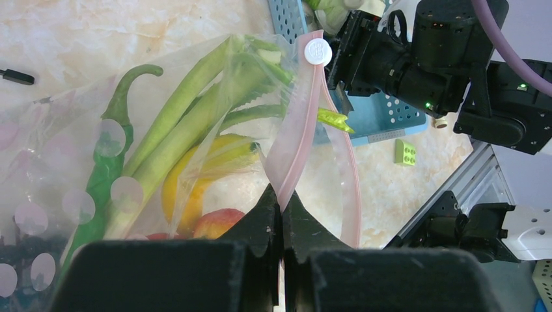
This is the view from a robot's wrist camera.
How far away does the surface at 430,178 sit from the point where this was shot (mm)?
575 mm
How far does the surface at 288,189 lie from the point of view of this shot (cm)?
12.0 cm
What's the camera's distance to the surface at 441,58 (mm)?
258 mm
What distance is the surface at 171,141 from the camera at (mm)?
222 mm
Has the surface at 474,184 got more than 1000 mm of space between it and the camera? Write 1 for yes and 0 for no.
0
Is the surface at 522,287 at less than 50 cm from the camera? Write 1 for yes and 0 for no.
0
